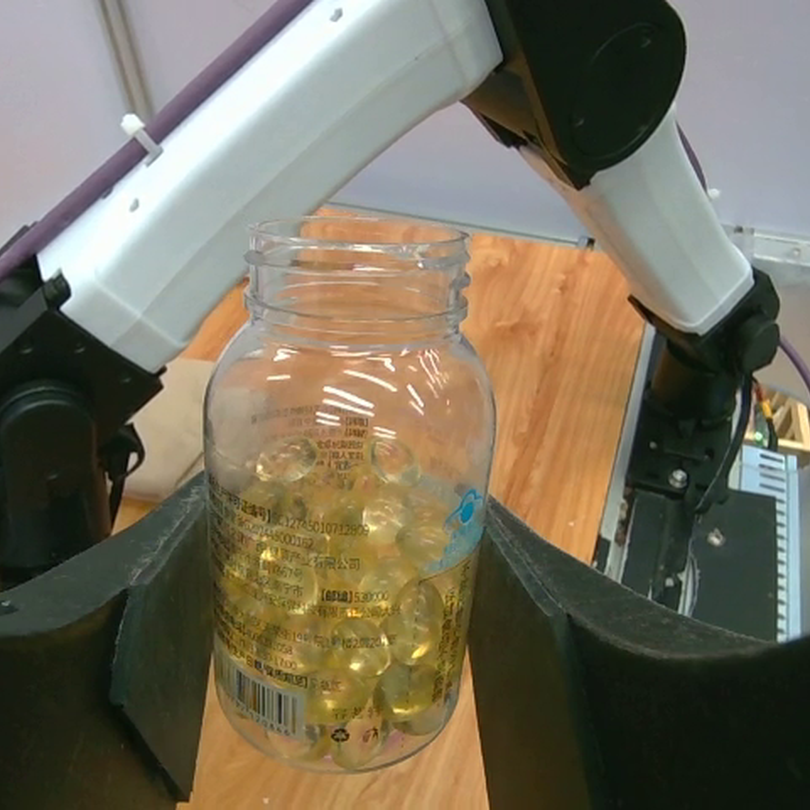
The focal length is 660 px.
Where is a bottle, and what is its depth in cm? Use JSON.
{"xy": [350, 404], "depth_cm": 10.1}
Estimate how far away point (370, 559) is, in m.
0.10
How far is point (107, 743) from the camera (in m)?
0.07
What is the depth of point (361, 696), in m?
0.11
